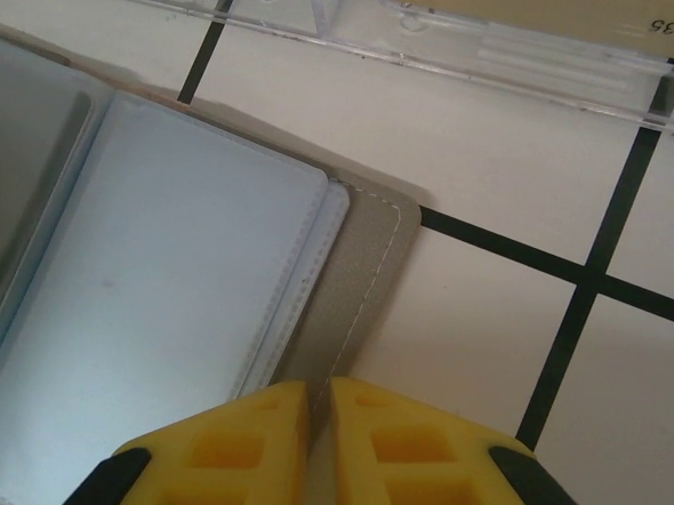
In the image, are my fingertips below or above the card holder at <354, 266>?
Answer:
In the image, the fingertips are below the card holder at <354, 266>.
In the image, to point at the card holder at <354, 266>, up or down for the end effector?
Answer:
To be aimed dead at the card holder at <354, 266>, I should move in my camera view up.
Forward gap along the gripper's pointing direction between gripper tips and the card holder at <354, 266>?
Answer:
The forward offset of the card holder at <354, 266> from the gripper's fingertips along the gripper's axis is 1.5 centimeters.
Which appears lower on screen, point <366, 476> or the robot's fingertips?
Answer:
In the 2D image, point <366, 476> appears lower than the robot's fingertips.
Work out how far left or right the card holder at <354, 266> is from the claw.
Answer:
The left/right gap between the gripper fingers and the card holder at <354, 266> measures 0.8 centimeters right.
